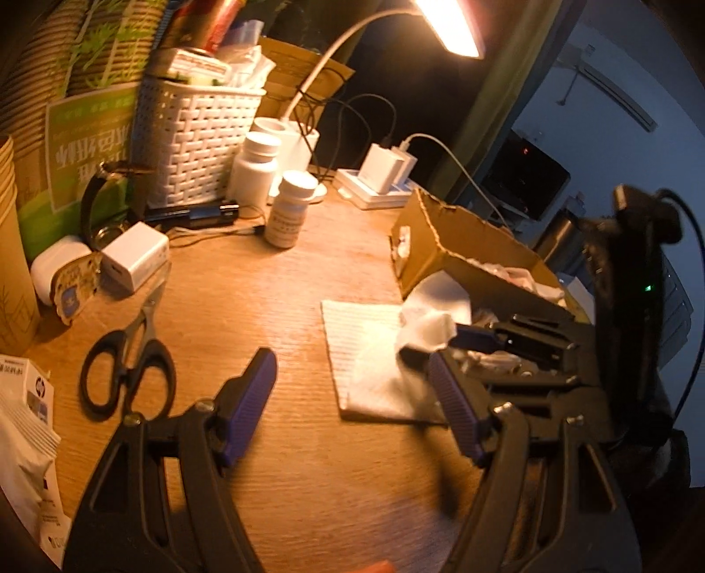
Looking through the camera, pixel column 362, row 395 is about 16.3 centimeters away.
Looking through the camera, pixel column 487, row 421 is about 6.7 centimeters away.
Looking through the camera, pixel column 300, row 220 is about 21.6 centimeters away.
